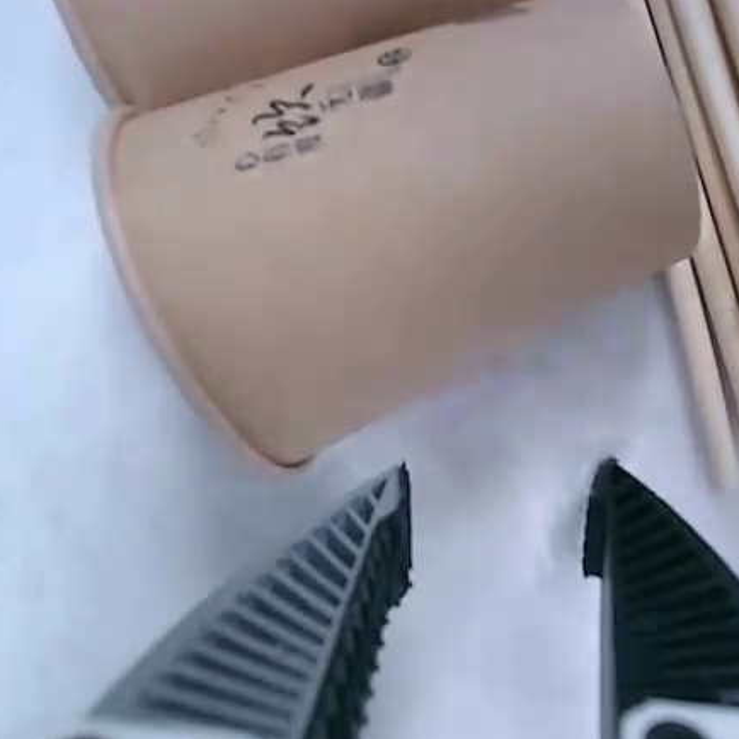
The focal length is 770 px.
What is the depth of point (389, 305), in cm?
11.0
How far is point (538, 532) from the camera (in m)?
0.148
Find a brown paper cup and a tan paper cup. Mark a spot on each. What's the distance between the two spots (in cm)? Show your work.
Brown paper cup: at (171, 21), depth ≈ 12.4 cm
Tan paper cup: at (337, 229), depth ≈ 10.6 cm
Gap across the image ≈ 4.6 cm
Depth gap = 12.4 - 10.6 = 1.8 cm
Distance = √(gap across the image² + depth gap²) = √(4.6² + 1.8²) = 4.9 cm
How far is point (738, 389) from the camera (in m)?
0.136
